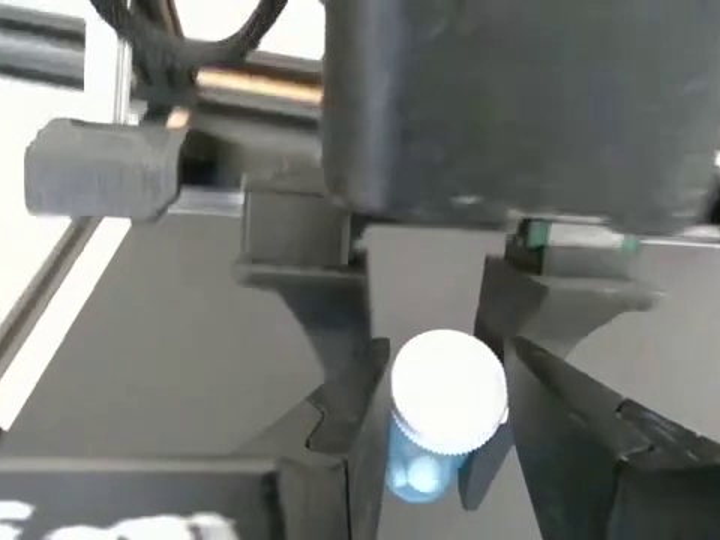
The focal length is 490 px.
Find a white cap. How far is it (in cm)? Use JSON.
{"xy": [450, 402], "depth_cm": 10.2}
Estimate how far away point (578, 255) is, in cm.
11.0
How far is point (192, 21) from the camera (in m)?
0.399
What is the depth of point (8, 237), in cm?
29.9
